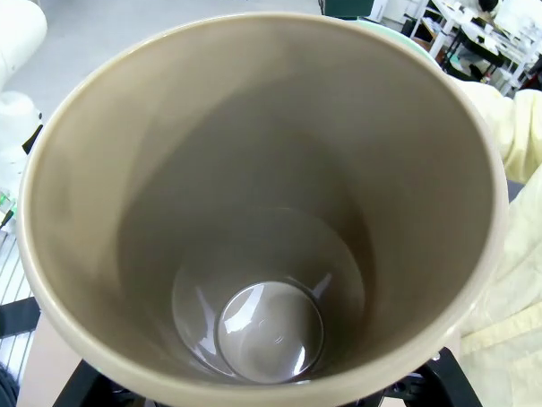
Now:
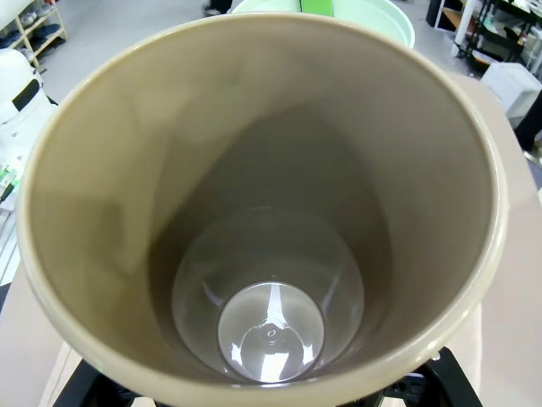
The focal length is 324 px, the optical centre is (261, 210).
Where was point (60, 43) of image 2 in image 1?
hidden
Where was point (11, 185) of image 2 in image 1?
[10, 211]
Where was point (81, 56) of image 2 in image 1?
[56, 49]
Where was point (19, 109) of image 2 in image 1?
[27, 152]
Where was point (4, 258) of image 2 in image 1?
[5, 277]
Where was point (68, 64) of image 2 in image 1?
[42, 56]
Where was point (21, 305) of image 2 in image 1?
[52, 335]
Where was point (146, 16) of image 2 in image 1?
[123, 14]
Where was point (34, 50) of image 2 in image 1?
hidden
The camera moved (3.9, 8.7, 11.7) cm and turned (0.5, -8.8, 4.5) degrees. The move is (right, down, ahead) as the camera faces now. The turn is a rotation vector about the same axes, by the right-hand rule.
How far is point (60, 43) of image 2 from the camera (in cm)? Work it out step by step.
Match in image 1: hidden, so can't triangulate
Estimated depth ≈ 238.1 cm
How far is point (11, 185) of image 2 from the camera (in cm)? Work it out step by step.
Match in image 1: (10, 211)
Lens distortion: too large to triangulate
Estimated depth ≈ 45.7 cm
